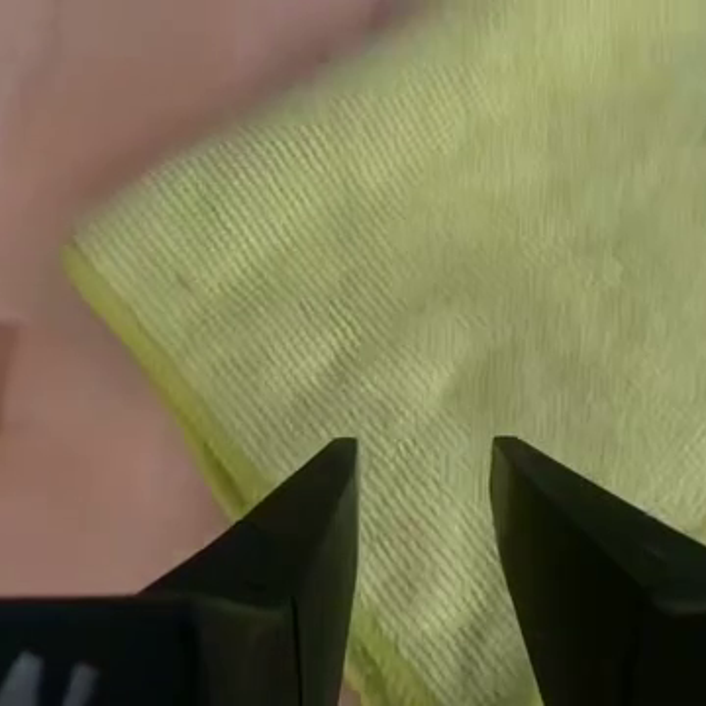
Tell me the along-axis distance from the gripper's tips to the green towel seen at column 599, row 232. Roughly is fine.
roughly 5 cm
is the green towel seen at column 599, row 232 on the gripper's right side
yes
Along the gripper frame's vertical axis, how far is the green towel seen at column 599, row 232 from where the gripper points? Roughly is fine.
up by 3 cm
